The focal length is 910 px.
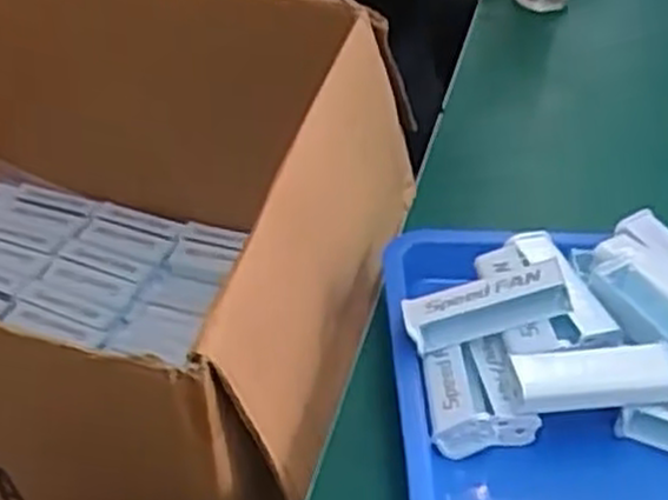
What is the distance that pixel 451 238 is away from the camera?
0.68m

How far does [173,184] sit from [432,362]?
0.45 metres

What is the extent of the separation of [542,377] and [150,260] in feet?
1.57

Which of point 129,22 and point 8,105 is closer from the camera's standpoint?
point 129,22

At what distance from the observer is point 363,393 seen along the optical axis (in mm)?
627

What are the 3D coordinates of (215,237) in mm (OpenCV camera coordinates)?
(-120, -13, 915)

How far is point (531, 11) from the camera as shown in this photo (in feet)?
3.65

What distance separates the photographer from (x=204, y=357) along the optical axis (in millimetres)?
446

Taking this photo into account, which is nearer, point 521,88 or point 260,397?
point 260,397

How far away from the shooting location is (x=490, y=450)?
55.7 cm

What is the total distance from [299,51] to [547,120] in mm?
313

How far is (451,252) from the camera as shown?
2.196 ft

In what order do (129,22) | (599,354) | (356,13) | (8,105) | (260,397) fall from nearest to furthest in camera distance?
(260,397) → (599,354) → (356,13) → (129,22) → (8,105)

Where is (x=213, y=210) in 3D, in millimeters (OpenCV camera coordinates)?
(-125, -41, 943)

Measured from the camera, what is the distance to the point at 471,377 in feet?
1.89

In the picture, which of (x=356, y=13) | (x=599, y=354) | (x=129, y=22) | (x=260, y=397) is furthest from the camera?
(x=129, y=22)

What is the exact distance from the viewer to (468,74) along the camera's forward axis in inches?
39.37

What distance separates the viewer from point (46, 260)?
0.91 metres

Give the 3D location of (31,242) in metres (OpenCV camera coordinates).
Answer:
(-0.313, -0.007, 0.929)

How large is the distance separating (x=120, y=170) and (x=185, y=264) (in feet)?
0.44

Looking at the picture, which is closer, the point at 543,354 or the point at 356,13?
the point at 543,354

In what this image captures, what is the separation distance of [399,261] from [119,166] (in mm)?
418

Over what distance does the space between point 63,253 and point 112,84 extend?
0.18 m
